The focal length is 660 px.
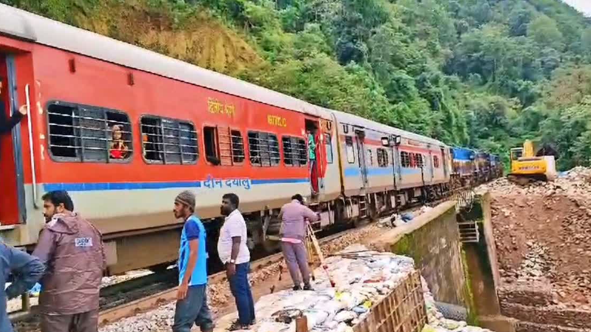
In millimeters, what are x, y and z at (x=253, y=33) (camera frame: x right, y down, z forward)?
(-2311, -7272, 36434)

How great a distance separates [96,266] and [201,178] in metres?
4.22

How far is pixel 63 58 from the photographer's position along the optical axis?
7.15m

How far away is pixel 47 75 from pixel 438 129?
42659mm

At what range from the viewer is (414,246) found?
45.2 feet

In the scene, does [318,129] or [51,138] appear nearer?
[51,138]

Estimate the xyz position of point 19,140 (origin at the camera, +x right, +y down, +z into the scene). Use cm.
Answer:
(-272, -25, 654)

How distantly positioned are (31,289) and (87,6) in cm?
1633

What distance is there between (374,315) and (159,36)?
21860mm

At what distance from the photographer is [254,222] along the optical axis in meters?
11.9

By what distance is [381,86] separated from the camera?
1791 inches

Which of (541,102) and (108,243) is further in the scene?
(541,102)

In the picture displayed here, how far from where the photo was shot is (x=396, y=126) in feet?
129

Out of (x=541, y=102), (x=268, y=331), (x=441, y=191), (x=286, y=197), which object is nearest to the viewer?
(x=268, y=331)

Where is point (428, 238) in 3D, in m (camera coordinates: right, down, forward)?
(3.13, 1.72, 15.60)

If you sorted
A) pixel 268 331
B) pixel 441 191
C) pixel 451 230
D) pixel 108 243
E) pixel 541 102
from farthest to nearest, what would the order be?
pixel 541 102 → pixel 441 191 → pixel 451 230 → pixel 108 243 → pixel 268 331

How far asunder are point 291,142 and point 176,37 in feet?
53.4

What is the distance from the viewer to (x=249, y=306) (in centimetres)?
667

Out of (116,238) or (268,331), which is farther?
(116,238)

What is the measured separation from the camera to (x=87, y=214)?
23.5 ft

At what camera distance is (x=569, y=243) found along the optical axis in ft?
85.9

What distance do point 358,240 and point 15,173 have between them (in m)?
9.63

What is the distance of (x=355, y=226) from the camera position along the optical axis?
60.9ft
